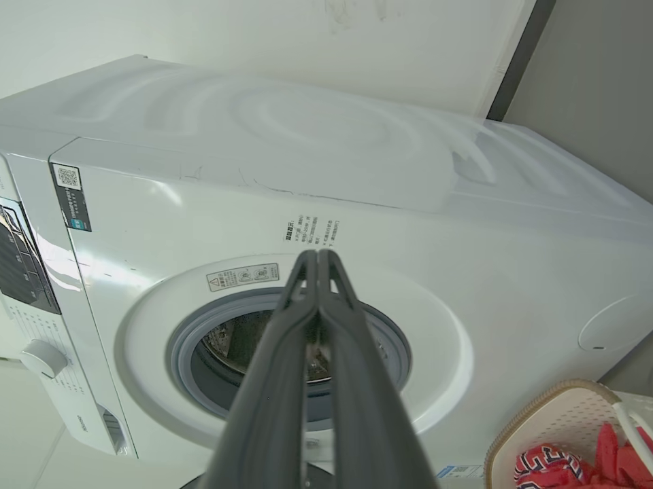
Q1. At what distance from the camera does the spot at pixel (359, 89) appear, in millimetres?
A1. 837 mm

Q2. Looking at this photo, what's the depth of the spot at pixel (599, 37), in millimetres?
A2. 613 mm

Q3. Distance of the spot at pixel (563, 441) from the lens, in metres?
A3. 0.514 m

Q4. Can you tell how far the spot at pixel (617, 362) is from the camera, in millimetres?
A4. 485 mm

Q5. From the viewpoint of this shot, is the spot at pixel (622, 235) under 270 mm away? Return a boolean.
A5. False

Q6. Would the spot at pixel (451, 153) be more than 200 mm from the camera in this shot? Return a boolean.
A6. True

